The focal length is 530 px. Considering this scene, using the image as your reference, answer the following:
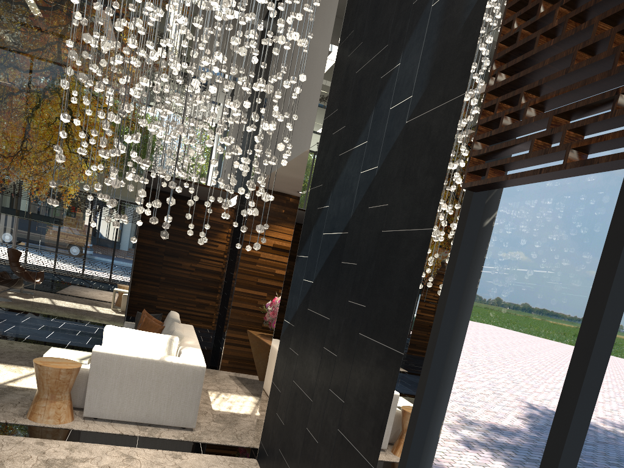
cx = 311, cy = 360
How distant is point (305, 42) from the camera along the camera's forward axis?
2.80 metres

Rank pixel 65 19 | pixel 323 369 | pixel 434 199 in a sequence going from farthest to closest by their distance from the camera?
pixel 65 19, pixel 323 369, pixel 434 199

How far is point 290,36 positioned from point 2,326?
22.9 ft

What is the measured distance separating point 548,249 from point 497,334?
1.01 ft

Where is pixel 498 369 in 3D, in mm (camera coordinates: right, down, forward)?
(602, 30, 1694)

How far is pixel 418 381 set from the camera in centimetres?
219

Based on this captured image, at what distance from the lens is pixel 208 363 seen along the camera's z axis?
8.45 meters

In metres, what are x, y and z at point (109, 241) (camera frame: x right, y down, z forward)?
(-3.28, -1.93, 8.54)

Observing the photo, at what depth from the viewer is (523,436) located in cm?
154

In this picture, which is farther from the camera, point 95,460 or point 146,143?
point 146,143

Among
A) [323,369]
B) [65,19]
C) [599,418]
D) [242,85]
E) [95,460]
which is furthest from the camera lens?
[65,19]

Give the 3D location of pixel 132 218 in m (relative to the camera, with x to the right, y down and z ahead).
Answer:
(-2.92, -2.31, 8.55)

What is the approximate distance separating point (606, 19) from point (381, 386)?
160 centimetres

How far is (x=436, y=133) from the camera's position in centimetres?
237

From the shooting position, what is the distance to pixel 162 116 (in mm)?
3053

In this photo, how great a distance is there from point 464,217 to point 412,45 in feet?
4.69

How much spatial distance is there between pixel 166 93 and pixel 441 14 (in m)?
1.56

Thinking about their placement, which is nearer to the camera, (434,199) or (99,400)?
(434,199)

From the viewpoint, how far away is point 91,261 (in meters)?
8.53

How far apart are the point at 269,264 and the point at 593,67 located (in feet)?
22.0

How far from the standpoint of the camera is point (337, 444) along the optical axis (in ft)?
9.67

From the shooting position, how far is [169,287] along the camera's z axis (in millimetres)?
11747

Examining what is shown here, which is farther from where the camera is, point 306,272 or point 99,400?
point 99,400
